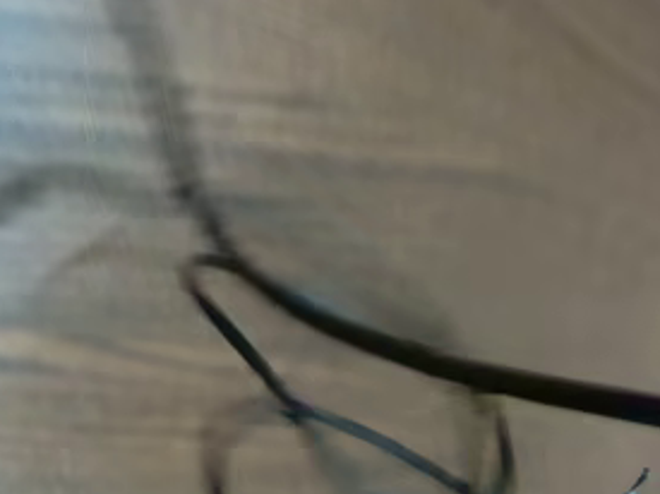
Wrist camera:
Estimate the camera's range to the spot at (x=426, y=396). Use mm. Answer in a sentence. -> The camera is 456 mm from the spot at (x=426, y=396).
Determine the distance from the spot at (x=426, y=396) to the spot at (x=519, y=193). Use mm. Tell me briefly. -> About 134 mm.
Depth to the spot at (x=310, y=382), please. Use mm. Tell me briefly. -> Depth: 390 mm.
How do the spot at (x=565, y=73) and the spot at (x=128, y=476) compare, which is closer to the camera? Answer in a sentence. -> The spot at (x=128, y=476) is closest.
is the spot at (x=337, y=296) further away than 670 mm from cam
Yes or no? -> No
